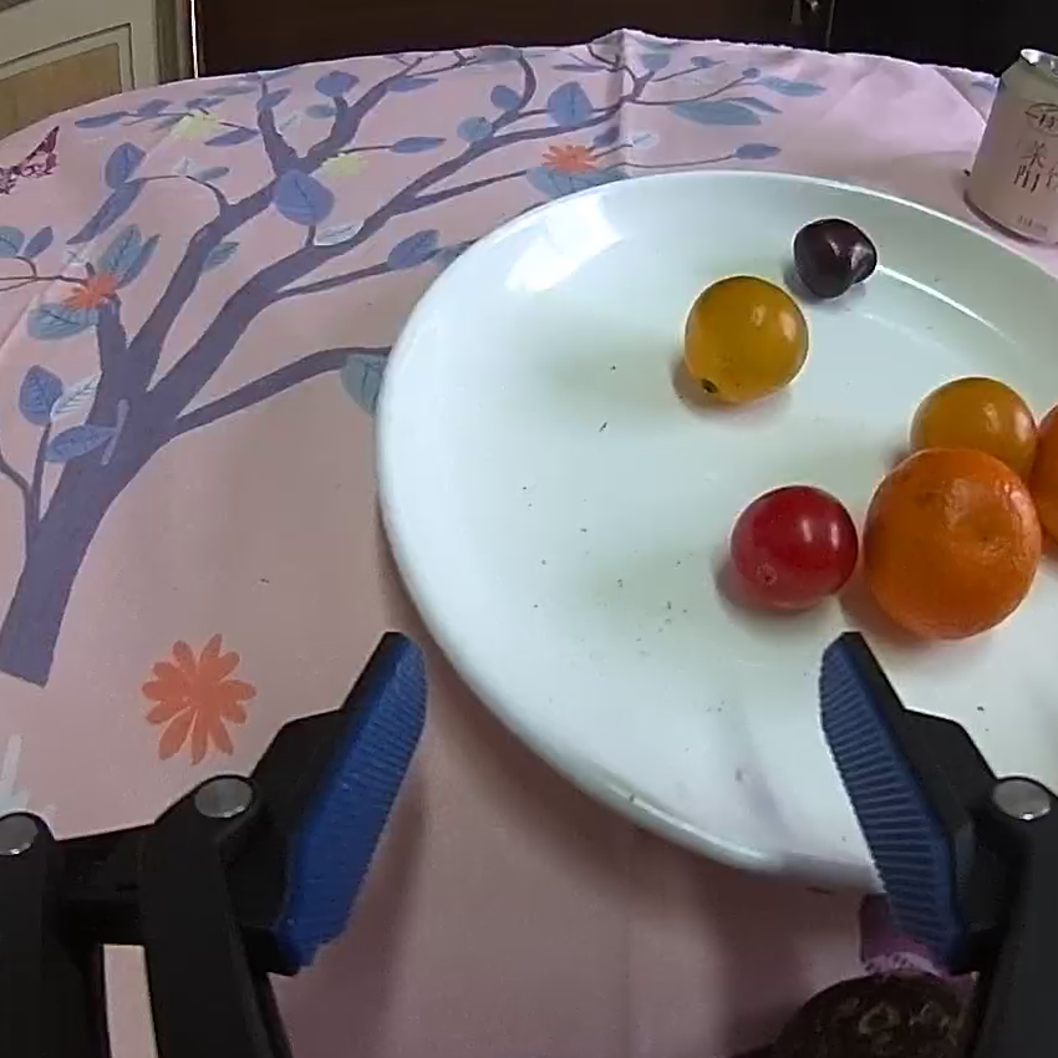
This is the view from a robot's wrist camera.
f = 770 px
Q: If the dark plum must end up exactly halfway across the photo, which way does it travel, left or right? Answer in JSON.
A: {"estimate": "left"}
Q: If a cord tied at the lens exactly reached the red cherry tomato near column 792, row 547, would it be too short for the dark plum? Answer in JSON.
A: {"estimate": "yes"}
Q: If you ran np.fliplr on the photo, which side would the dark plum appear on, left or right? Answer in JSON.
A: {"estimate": "left"}
